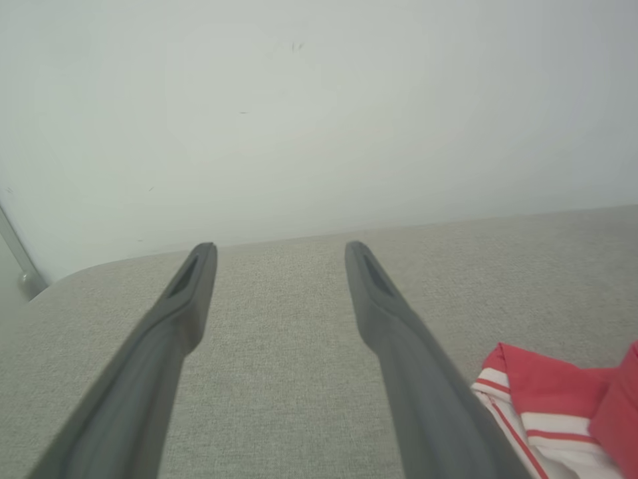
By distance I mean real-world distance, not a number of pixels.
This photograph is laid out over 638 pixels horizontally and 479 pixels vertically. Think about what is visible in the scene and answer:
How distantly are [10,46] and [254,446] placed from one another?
0.729 m

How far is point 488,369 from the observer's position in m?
0.224

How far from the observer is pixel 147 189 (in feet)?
2.042

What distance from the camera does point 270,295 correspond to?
34.2 cm

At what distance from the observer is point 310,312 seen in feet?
1.026

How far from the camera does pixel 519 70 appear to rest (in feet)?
1.785

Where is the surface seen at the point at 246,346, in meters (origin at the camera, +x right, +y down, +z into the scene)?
(-0.063, 0.093, 0.281)

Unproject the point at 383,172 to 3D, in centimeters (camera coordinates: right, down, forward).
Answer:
(12.1, -12.7, 61.7)

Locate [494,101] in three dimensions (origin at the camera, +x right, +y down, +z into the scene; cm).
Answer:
(30.2, -23.8, 56.6)

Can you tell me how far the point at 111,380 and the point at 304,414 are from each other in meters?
0.191

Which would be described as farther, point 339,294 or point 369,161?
point 369,161

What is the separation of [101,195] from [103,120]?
153 millimetres

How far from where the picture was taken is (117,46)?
0.500 meters

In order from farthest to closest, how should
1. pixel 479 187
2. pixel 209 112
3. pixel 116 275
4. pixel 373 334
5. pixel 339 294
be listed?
pixel 479 187, pixel 209 112, pixel 116 275, pixel 339 294, pixel 373 334

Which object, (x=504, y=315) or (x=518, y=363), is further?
(x=504, y=315)

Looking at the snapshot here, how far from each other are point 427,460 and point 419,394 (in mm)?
11

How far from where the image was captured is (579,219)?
0.437 metres

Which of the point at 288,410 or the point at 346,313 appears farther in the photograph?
the point at 346,313

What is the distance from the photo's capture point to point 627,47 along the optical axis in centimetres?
53.1

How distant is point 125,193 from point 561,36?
82.4 centimetres

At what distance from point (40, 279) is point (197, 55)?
0.644m

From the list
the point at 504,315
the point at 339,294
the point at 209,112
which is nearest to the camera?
the point at 504,315

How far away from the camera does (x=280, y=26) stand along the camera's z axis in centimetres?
50.0
